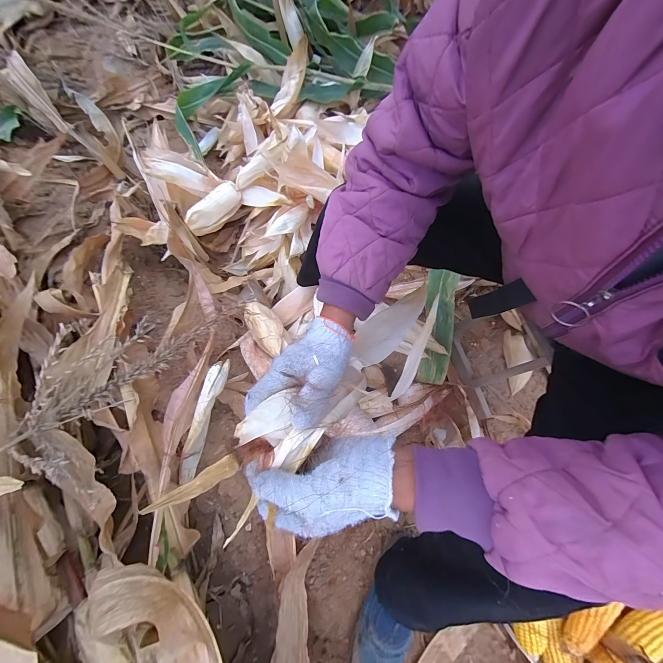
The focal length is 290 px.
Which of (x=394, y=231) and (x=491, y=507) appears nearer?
(x=491, y=507)

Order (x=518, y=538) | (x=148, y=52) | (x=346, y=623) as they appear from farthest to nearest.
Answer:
1. (x=148, y=52)
2. (x=346, y=623)
3. (x=518, y=538)

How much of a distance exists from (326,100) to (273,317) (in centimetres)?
70.7

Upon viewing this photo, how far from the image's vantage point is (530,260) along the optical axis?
0.799 ft

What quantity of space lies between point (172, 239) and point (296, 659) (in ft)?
2.48

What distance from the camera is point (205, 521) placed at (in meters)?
0.62

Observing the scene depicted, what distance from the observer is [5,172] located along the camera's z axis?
792 millimetres

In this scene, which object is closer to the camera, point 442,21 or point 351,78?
point 442,21

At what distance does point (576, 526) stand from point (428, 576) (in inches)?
11.48

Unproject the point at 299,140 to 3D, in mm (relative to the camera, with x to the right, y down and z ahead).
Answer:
(-74, -440, 666)

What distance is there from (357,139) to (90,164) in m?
0.99

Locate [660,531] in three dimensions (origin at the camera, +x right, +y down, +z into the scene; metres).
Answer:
(0.197, 0.120, 0.173)

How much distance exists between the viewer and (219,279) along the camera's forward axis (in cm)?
80.7

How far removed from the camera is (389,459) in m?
0.23

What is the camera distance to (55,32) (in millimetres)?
1273

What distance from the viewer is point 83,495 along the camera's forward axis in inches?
19.87

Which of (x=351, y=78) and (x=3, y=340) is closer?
(x=3, y=340)

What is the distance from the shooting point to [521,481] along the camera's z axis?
0.20m

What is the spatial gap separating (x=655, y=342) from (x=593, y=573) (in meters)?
0.16

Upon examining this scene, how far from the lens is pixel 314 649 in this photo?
1.765 feet

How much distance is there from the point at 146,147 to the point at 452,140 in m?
0.85

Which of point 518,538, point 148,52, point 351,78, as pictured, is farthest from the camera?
point 148,52

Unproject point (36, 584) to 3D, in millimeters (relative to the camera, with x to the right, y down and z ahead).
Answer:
(-423, 363, 414)
